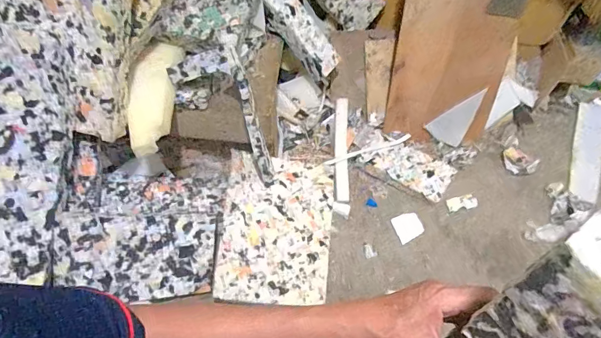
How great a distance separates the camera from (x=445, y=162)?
967 mm

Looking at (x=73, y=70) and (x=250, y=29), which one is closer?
(x=73, y=70)

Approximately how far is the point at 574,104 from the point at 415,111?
1.654 ft

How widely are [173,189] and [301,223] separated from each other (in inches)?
10.49

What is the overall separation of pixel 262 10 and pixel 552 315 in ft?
2.399

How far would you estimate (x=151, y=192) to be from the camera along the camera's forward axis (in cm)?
78.1

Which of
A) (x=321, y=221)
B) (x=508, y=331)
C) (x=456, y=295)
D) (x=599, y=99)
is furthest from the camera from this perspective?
(x=599, y=99)

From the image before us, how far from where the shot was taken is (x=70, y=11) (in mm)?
618

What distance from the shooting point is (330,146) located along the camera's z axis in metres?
0.975

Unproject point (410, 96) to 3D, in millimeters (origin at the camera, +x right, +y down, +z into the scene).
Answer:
(266, -175, 959)

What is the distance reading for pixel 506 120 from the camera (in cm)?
104.0

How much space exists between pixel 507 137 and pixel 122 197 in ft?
3.057

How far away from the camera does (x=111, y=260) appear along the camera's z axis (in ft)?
2.271

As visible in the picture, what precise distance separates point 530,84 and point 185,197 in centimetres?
93.1

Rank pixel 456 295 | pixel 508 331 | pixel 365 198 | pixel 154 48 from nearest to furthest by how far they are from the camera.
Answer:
pixel 508 331 → pixel 456 295 → pixel 154 48 → pixel 365 198

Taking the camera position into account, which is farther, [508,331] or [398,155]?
[398,155]

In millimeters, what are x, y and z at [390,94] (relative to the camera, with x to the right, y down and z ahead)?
(219, -181, 970)

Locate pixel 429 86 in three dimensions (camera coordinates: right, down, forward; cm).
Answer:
(30.5, -19.4, 94.3)

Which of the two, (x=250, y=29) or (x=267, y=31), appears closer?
(x=250, y=29)

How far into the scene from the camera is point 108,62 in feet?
2.085

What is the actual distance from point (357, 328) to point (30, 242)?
1.879 feet

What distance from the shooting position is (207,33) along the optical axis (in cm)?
72.3

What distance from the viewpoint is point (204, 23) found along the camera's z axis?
28.49 inches
